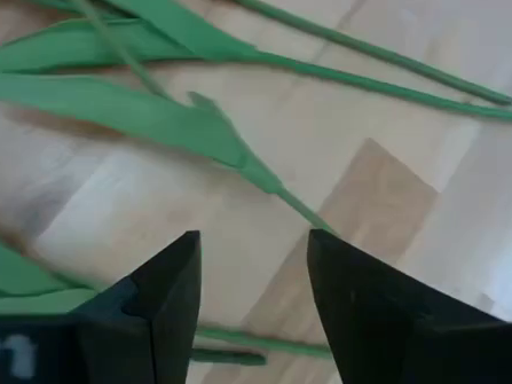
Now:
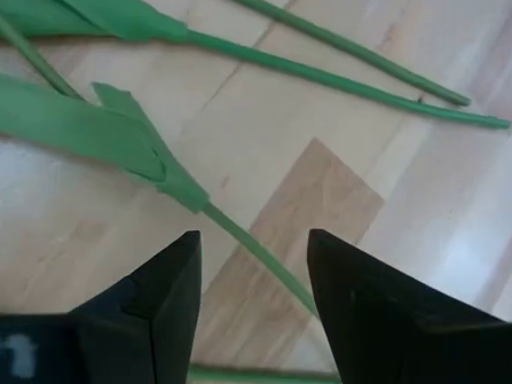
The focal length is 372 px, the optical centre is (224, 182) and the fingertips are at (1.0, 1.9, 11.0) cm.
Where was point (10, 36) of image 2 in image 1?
[126, 59]
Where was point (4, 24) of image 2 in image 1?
[122, 51]
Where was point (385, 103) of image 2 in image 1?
[434, 106]
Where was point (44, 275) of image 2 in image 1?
[143, 250]
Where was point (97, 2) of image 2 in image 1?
[189, 33]
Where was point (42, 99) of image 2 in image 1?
[146, 102]
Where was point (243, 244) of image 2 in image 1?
[312, 224]
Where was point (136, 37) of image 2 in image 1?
[217, 57]
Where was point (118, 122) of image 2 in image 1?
[204, 117]
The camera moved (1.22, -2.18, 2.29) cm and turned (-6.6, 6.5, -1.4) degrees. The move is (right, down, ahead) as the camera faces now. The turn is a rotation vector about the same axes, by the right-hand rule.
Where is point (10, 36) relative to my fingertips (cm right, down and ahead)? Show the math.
In image 1: (126, 59)
Lens distortion: small
Corrected for the turn = (126, 59) rotated by (6.6, -6.5, 1.4) degrees = (77, 0)
Parallax in x = 77 − 10 = 67 px
Pixels from centre = 77 − 224 = -147 px
Depth = (focal length × move right − pixels from centre × move ahead) ÷ parallax = (372 × 1.22 − (-147) × 2.29) ÷ 67 = (453.84 − (-336.63)) ÷ 67 = 790.47 ÷ 67 = 11.8 cm
Right of the camera = (x − centre x) × depth ÷ focal length = (10 − 224) × 11.8 ÷ 372 = -6.8 cm
Down from the camera = (y − centre y) × depth ÷ focal length = (36 − 182) × 11.8 ÷ 372 = -4.6 cm
From the fingertips = (right, down, depth) − fingertips = (-6.8, -4.6, 11.8) − (1.0, 1.9, 11.0) = (-7.8, -6.5, 0.8) cm
If I closed now, would that point be between the fingertips? no
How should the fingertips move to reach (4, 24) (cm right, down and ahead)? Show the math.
In image 1: (122, 51)
Lens distortion: small
Corrected for the turn = (122, 51) rotated by (6.6, -6.5, 1.4) degrees = (72, -9)
Parallax in x = 72 − 4 = 68 px
Pixels from centre = 72 − 224 = -152 px
Depth = (focal length × move right − pixels from centre × move ahead) ÷ parallax = (372 × 1.22 − (-152) × 2.29) ÷ 68 = (453.84 − (-348.08)) ÷ 68 = 801.92 ÷ 68 = 11.8 cm
Right of the camera ≈ -7.1 cm
Down from the camera ≈ -5.1 cm
From the fingertips = (right, down, depth) − fingertips = (-7.1, -5.1, 11.8) − (1.0, 1.9, 11.0) = (-8.1, -7.0, 0.8) cm
If I closed now, would that point be between the fingertips? no
